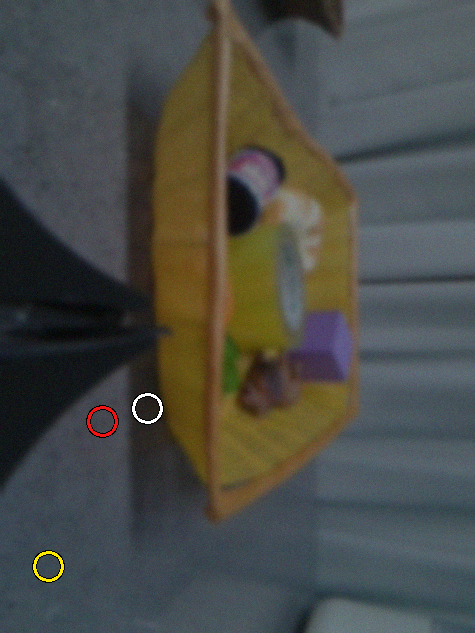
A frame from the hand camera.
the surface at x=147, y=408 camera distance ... 312 millimetres
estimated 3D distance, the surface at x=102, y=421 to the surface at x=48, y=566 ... 72 millimetres
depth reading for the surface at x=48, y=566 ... 233 millimetres
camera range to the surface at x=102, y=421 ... 270 millimetres
